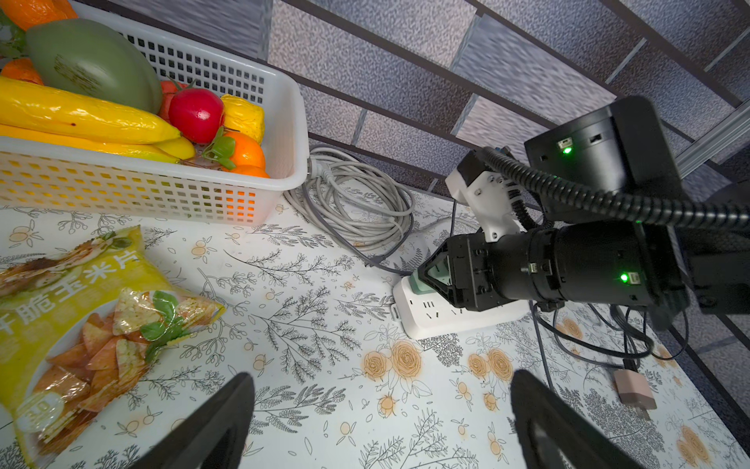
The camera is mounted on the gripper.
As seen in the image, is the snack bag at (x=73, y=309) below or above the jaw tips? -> The snack bag at (x=73, y=309) appears above the jaw tips in the image.
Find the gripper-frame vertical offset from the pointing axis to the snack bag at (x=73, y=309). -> Move the gripper 4.3 cm down.
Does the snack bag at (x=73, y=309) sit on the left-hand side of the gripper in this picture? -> Yes.
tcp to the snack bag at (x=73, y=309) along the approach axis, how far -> 8.4 cm from the fingertips.
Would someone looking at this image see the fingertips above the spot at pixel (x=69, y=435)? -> Yes.
